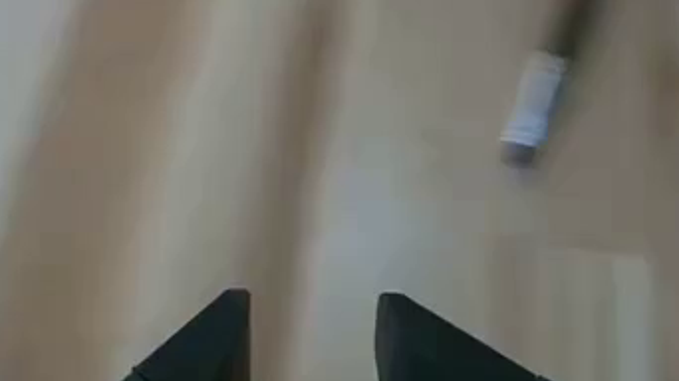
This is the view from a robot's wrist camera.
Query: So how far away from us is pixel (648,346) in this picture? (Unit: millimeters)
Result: The depth is 167 mm.
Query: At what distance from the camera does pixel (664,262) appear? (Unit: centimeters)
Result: Pixel (664,262) sits about 17.7 cm away.
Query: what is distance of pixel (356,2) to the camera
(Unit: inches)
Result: It's about 8.4 in away.
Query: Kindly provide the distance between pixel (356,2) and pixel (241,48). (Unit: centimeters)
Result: About 4.1 cm.
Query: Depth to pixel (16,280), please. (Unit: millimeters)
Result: About 169 mm.
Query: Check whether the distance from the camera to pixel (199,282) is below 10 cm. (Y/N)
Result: N.
